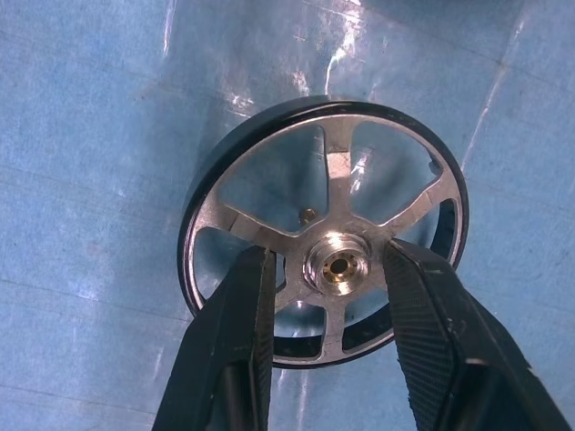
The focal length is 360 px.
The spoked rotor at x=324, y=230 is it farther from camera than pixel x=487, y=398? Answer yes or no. Yes.
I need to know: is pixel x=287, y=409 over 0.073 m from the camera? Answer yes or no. Yes.
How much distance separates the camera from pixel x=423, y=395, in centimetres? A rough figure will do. Roughly 7 cm.
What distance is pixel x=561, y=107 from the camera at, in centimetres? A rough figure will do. Roughly 12 cm.
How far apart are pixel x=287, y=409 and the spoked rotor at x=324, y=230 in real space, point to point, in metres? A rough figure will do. Roughly 0.08 m.
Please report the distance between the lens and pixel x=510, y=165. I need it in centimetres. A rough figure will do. Roughly 13 cm.
